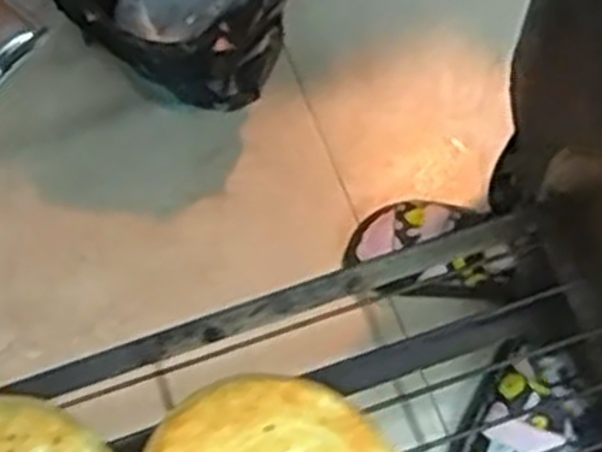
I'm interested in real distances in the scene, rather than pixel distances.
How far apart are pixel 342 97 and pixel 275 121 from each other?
8.8 centimetres

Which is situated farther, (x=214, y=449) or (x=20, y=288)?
(x=20, y=288)

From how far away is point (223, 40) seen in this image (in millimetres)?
990

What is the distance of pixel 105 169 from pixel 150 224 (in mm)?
96

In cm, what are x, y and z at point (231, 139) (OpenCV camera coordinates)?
(-8.8, -10.7, 123.4)

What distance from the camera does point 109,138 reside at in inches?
47.04

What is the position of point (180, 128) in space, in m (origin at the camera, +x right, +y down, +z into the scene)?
(-0.149, -0.119, 1.216)

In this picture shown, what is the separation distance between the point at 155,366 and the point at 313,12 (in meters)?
0.85

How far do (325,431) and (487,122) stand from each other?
0.87 m

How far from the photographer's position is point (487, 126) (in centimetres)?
124.7

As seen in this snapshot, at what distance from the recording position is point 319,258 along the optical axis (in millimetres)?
1178

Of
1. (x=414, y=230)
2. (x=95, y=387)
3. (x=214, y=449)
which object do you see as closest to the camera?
(x=214, y=449)

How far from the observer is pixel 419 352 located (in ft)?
1.71

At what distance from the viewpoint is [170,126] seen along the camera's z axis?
121.2 cm

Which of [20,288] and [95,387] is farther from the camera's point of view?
[20,288]

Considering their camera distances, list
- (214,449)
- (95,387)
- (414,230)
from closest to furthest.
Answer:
(214,449)
(95,387)
(414,230)

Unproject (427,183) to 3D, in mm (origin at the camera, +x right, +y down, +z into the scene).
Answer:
(149, -51, 1225)

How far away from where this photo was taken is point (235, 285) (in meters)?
1.16

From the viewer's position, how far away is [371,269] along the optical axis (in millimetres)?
499

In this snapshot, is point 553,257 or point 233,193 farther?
point 233,193

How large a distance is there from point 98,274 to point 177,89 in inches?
9.22

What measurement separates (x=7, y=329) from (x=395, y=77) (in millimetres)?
558

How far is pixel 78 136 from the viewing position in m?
1.19
